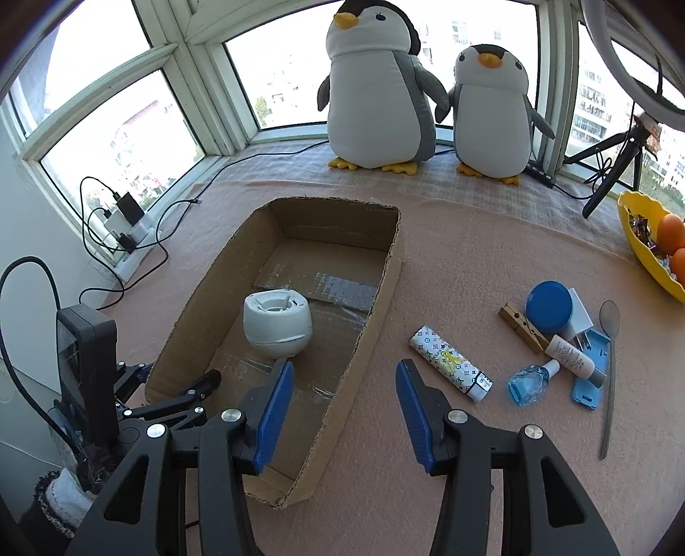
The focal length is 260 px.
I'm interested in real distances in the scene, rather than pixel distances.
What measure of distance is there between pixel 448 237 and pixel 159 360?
12.96 inches

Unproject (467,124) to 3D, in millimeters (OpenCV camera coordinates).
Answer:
(172, -241, 280)

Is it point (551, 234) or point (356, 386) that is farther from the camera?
point (551, 234)

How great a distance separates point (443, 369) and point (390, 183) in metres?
0.28

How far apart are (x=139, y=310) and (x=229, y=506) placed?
0.43m

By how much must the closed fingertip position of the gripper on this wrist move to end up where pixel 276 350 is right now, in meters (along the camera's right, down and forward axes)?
(-0.054, 0.006, 0.074)

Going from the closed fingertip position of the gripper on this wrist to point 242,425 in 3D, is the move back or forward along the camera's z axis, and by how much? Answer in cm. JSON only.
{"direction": "back", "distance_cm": 5.8}

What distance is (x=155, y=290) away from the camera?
13.81 inches

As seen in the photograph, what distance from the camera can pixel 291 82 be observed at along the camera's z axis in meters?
0.43

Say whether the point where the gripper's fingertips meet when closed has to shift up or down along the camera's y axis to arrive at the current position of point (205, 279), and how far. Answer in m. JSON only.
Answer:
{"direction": "up", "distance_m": 0.055}

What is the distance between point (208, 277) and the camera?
0.795 feet

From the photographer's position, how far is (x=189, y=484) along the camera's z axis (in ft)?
0.60

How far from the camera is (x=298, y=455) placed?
188 millimetres

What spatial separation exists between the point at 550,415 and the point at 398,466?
13.9 centimetres

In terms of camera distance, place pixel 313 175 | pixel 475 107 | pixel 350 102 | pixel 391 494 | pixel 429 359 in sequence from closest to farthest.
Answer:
pixel 391 494
pixel 429 359
pixel 475 107
pixel 350 102
pixel 313 175

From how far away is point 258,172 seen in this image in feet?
1.56

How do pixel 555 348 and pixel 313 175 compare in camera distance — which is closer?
pixel 555 348

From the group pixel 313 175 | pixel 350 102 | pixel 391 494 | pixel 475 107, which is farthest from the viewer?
pixel 313 175

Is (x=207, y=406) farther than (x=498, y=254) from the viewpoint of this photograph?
No

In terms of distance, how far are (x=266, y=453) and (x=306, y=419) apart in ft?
0.48

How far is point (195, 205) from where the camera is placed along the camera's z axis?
0.47m

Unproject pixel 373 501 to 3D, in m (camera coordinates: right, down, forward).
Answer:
(0.023, 0.158, 0.160)

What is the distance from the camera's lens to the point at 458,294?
0.24m

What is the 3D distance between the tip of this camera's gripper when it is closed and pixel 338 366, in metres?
0.10

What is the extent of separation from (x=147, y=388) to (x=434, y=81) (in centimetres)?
50.2

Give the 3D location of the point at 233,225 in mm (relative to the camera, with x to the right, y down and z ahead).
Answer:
(-175, -115, 385)

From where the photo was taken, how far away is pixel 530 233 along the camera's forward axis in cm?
26.1
